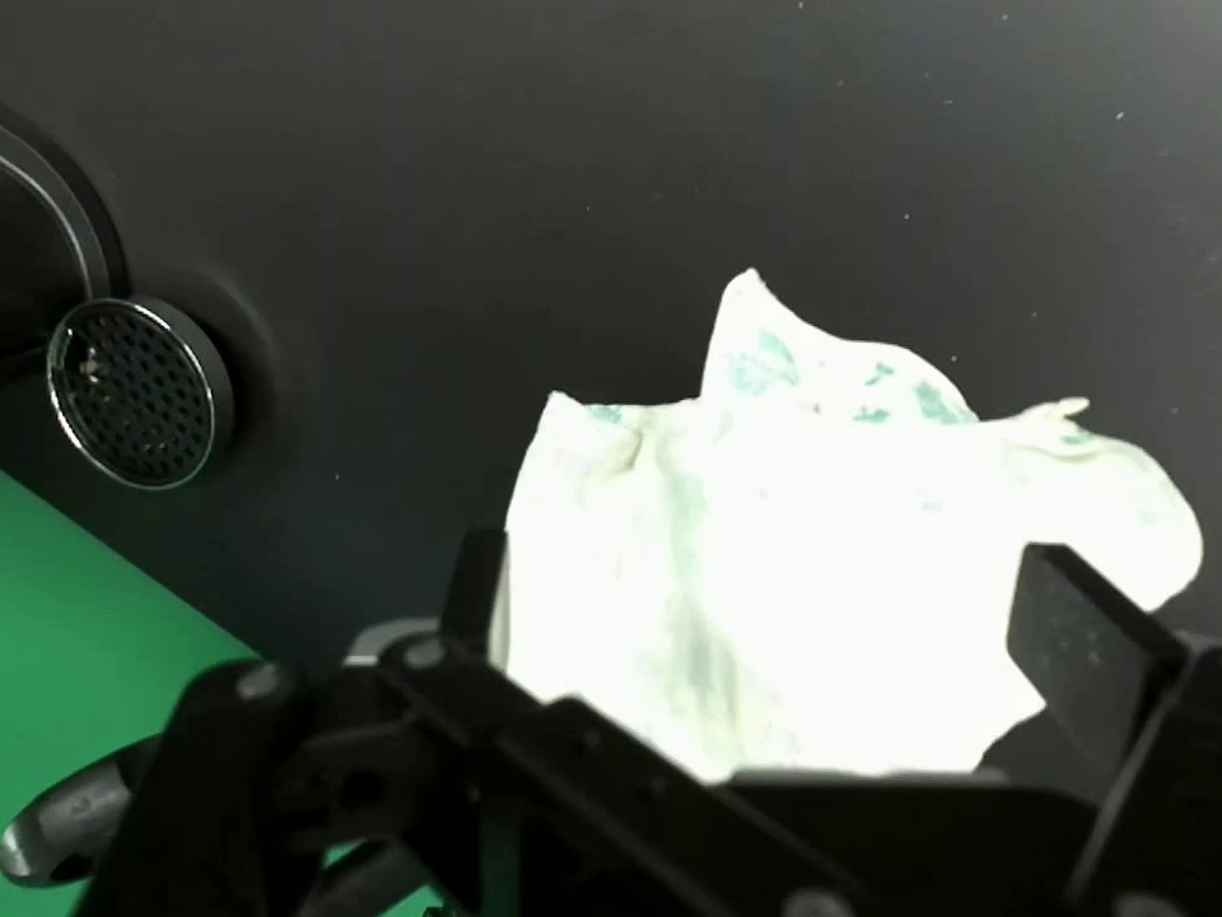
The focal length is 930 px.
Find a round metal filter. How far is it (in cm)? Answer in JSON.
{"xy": [141, 392], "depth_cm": 42.7}
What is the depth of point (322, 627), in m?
0.49
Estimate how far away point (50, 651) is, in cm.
45.3
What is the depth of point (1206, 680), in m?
0.11
